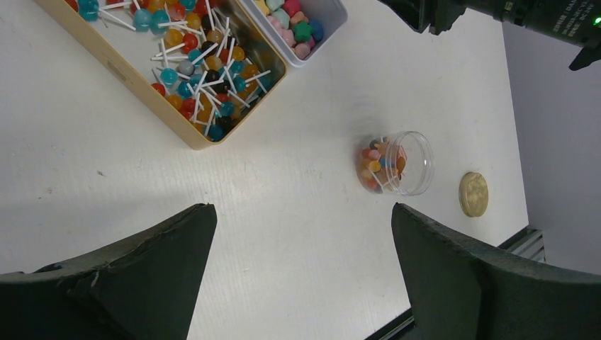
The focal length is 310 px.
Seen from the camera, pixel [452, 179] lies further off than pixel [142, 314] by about 455mm.
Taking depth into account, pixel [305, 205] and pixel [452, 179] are 314mm apart.
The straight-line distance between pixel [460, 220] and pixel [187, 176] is 473mm.
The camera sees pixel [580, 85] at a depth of 659mm.
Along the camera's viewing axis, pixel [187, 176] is 290mm out.
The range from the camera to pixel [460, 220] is 547mm.
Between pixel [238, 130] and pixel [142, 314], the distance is 252mm.
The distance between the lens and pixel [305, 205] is 364mm.
